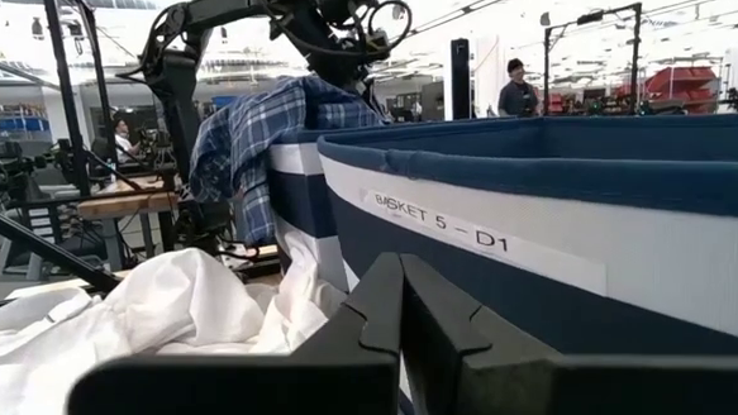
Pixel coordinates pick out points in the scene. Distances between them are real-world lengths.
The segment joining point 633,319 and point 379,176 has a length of 4.5 inches.
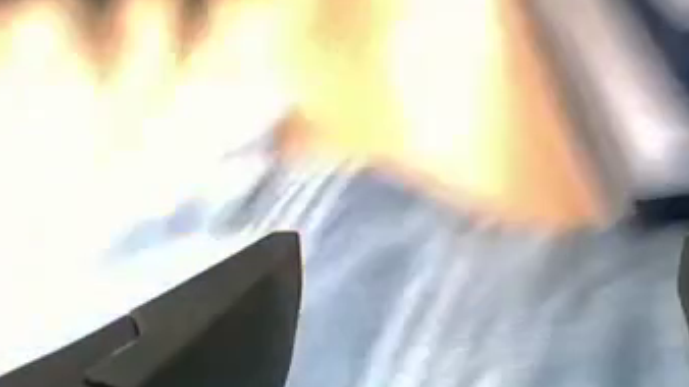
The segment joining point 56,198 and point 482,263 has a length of 12.8 inches.
